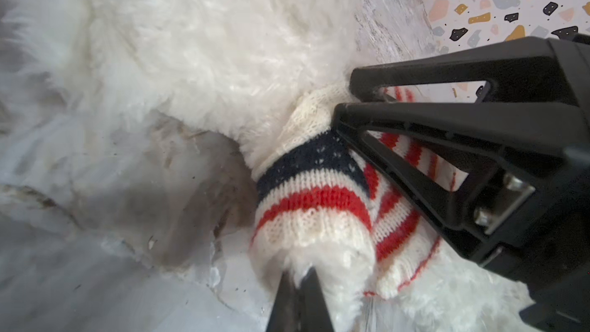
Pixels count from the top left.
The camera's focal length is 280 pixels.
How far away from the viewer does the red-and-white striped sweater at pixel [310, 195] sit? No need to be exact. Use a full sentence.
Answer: The red-and-white striped sweater at pixel [310, 195] sits about 100 mm away.
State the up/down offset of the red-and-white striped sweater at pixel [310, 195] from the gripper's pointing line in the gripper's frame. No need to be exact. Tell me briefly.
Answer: About 22 mm up.
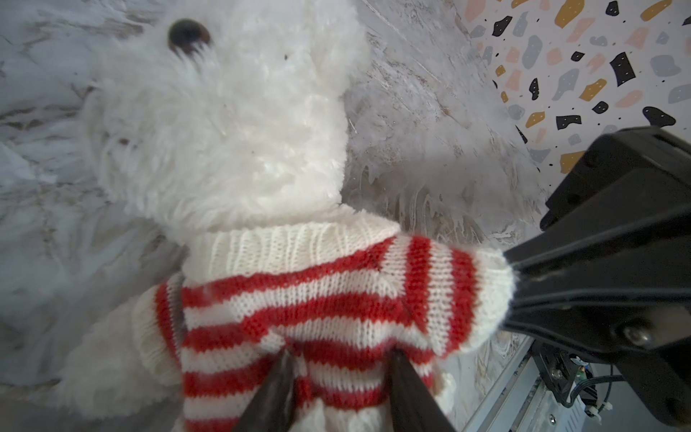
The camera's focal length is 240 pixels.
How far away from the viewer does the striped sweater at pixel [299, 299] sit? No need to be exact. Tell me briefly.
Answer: The striped sweater at pixel [299, 299] sits about 88 mm away.
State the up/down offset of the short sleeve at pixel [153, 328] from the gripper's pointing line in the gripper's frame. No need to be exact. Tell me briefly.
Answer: About 5 mm up.
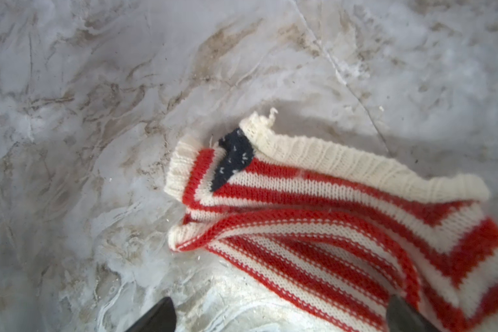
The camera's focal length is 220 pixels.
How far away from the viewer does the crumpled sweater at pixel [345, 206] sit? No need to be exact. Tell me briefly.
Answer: The crumpled sweater at pixel [345, 206] sits about 120 mm away.
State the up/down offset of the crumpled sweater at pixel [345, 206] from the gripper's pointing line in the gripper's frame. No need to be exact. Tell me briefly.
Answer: About 22 mm up.
